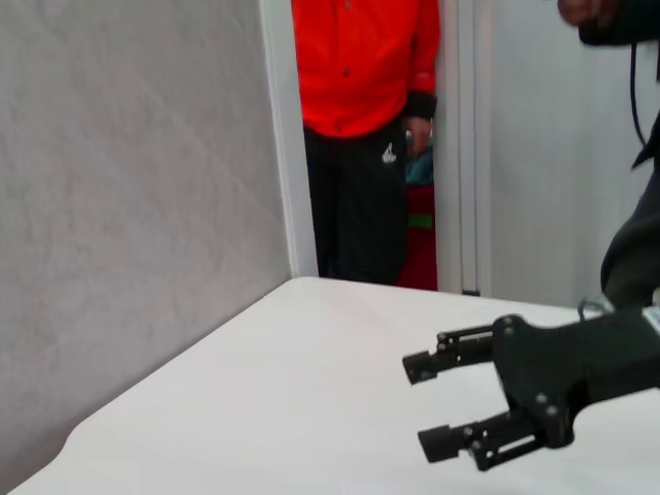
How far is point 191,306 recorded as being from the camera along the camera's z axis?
2.251ft

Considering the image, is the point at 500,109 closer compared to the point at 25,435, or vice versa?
the point at 25,435

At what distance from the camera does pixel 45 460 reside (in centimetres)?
55.0

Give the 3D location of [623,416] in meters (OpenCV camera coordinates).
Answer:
(0.236, 0.131, 0.498)

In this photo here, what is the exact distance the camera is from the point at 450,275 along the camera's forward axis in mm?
1506

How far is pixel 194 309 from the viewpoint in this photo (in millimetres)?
690

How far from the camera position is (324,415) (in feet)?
1.78

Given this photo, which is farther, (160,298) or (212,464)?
(160,298)

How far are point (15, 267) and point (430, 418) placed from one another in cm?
35.5

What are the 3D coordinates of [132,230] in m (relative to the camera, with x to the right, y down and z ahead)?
(-0.180, -0.019, 0.597)

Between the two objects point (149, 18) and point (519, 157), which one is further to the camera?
point (519, 157)

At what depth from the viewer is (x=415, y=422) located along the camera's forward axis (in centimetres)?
51.7

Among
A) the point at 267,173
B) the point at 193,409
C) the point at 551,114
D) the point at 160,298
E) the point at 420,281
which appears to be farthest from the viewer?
the point at 420,281

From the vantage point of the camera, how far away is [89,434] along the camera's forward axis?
551mm

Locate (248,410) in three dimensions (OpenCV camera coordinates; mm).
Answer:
(-67, 143, 560)

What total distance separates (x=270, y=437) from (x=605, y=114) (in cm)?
102.4

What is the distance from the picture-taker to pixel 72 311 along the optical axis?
55.5cm

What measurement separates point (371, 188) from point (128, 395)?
0.73 metres

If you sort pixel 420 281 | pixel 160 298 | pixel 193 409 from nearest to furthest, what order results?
pixel 193 409 < pixel 160 298 < pixel 420 281

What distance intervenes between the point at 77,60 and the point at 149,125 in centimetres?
9.1

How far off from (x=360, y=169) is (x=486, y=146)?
33.2cm

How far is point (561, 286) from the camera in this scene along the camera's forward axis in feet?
4.63

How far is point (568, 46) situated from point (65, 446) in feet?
3.69
